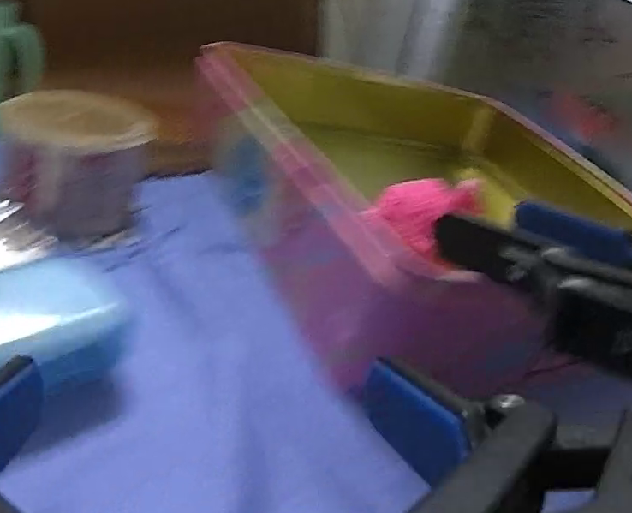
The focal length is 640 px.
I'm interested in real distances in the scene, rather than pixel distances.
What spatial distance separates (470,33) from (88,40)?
0.465 m

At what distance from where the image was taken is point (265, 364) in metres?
0.275

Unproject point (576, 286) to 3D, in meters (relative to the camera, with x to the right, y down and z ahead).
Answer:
(0.075, 0.009, 0.172)

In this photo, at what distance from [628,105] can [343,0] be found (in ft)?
1.193

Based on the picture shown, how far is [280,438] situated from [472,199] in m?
0.196

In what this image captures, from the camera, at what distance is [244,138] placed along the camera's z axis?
1.240 ft

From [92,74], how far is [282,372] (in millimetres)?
365

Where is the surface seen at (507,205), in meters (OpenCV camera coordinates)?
(0.181, -0.046, 0.579)

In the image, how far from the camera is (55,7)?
18.33 inches

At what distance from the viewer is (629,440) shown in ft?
0.288

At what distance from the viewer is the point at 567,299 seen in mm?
172

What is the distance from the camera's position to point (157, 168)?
419mm

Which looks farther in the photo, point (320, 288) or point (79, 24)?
point (79, 24)

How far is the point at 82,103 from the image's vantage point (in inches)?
13.92

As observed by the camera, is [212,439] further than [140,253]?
No

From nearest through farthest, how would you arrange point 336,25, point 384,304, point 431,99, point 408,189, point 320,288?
1. point 384,304
2. point 320,288
3. point 408,189
4. point 431,99
5. point 336,25

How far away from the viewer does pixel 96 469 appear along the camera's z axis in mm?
201
